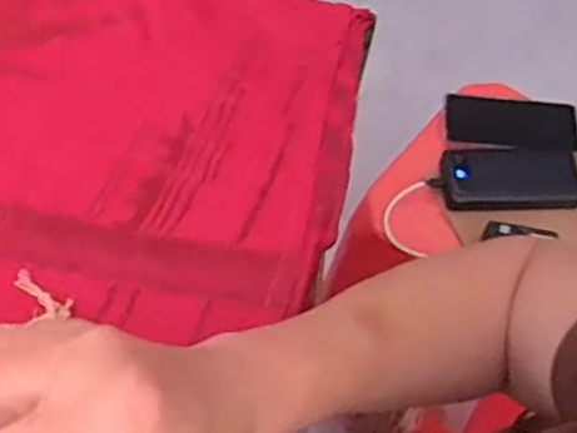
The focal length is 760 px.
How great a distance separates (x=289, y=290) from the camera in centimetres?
42.5

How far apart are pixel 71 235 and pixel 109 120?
3.35 inches

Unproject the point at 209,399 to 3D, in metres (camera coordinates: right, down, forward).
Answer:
(-0.028, 0.065, 0.270)

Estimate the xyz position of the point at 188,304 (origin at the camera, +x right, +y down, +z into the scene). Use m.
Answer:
(-0.054, 0.048, 0.416)

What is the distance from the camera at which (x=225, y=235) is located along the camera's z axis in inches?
17.47

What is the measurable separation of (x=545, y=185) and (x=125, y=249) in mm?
565

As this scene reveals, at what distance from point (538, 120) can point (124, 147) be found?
599 mm

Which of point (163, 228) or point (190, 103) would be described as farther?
point (190, 103)

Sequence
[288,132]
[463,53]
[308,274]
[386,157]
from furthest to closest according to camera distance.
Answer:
[463,53]
[386,157]
[288,132]
[308,274]

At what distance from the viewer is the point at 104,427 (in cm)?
23.4

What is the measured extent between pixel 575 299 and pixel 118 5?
35.5 cm

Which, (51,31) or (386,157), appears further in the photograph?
(386,157)

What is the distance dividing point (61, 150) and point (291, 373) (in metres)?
0.235

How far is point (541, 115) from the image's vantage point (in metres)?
0.919

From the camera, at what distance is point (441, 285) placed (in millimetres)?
388

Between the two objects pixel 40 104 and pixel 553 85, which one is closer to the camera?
pixel 40 104

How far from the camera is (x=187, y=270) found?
1.403 feet

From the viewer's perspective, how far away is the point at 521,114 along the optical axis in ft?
3.012

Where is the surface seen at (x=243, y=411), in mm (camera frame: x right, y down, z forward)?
(-17, 74, 290)

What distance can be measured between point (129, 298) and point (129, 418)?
0.608 ft

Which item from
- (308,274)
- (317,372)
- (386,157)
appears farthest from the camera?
(386,157)

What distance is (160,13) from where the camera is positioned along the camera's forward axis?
0.526 meters

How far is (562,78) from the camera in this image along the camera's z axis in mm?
1999
